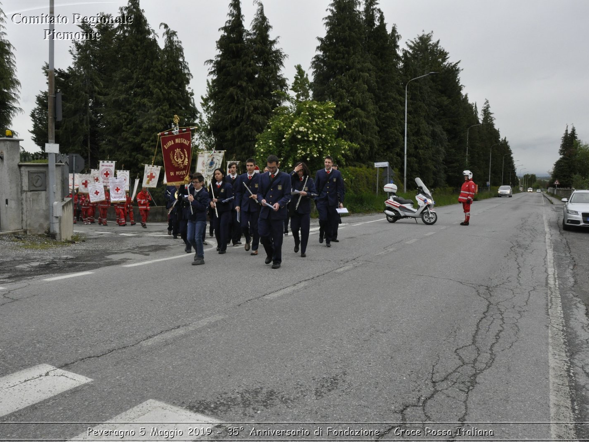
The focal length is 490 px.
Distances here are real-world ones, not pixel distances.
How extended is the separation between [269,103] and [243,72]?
307cm

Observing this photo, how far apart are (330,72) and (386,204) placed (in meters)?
25.8

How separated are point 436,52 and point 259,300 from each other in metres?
66.2

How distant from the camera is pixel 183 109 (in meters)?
39.8

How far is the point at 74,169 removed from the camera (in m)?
17.6

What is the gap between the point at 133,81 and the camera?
39.4 meters

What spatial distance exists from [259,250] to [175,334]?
609 centimetres

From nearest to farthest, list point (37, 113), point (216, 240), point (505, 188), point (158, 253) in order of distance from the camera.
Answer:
point (158, 253), point (216, 240), point (37, 113), point (505, 188)

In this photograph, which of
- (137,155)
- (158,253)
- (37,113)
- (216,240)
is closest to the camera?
(158,253)

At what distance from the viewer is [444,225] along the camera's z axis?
56.8 feet

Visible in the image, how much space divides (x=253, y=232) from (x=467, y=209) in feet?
33.3

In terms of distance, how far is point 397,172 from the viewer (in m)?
45.2

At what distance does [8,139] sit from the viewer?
11.8 meters

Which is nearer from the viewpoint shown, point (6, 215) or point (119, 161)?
point (6, 215)

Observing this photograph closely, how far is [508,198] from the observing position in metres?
63.1

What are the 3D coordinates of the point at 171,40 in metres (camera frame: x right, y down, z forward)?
(-9.95, -14.54, 39.40)

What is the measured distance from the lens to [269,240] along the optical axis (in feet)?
27.8

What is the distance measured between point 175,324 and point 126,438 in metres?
2.19

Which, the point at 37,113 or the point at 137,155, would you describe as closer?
the point at 137,155

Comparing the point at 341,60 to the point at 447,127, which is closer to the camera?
the point at 341,60

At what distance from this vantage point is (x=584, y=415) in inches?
130

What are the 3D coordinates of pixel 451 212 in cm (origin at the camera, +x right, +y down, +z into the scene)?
(869, -49, 2725)

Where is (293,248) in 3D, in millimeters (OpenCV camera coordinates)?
(-19, 620, 11086)
